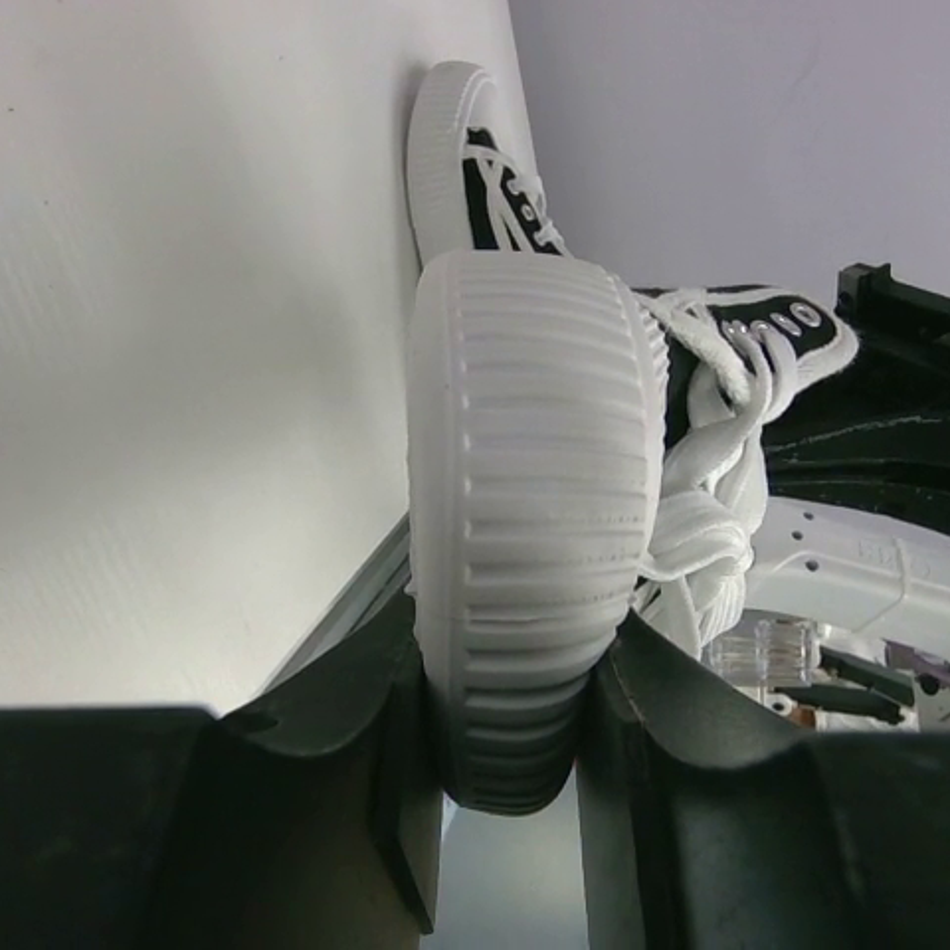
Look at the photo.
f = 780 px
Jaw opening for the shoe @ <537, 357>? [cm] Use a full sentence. A gripper closing on the shoe @ <537, 357> needs an opening of about 2.8cm.
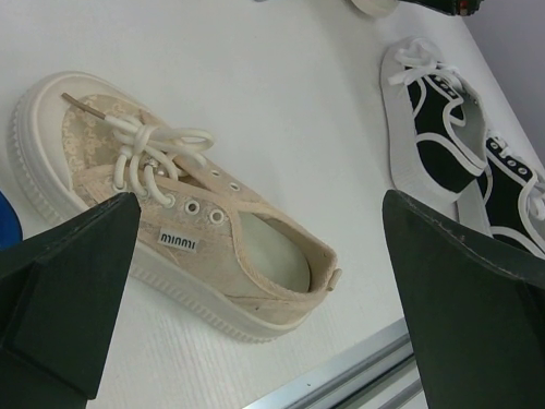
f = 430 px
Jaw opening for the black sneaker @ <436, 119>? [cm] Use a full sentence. A gripper closing on the black sneaker @ <436, 119> needs an opening of about 10.2cm.
